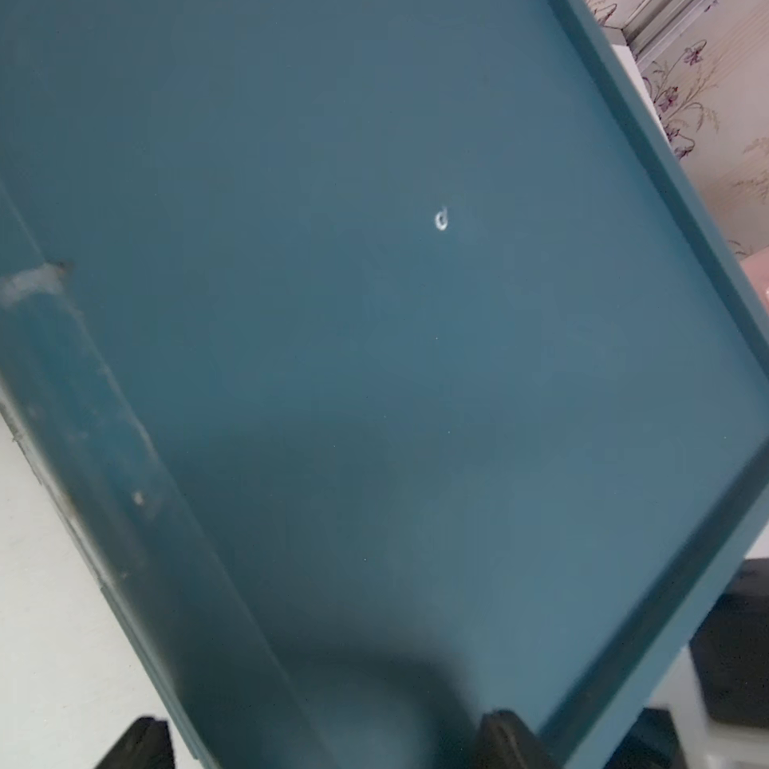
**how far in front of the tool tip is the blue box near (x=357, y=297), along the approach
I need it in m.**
0.051 m

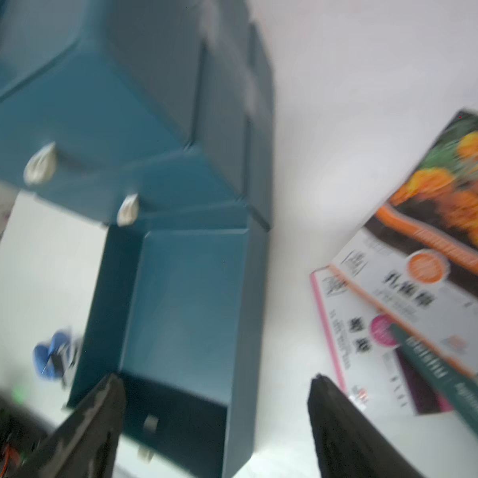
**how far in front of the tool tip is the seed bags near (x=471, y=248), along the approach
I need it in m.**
0.115 m

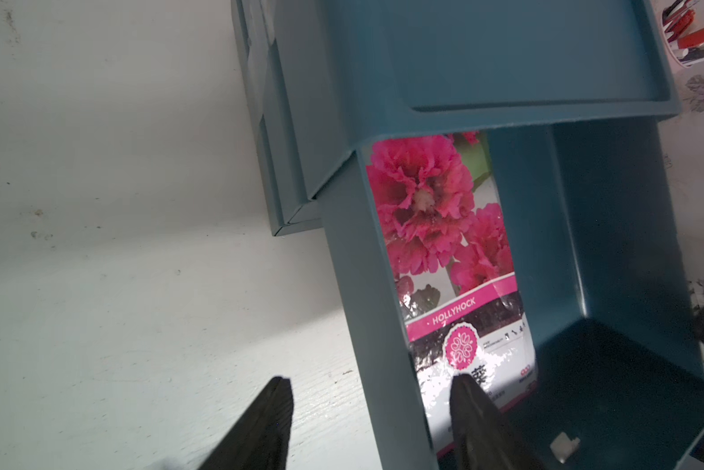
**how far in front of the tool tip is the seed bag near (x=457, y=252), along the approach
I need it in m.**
0.081 m

